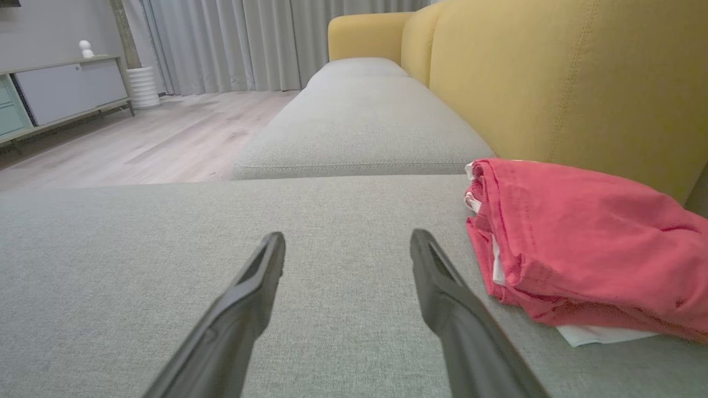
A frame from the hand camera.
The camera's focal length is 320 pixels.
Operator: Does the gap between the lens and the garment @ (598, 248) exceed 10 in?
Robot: No.
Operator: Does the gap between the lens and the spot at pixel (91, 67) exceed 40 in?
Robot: Yes.
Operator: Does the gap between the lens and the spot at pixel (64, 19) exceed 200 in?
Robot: No.
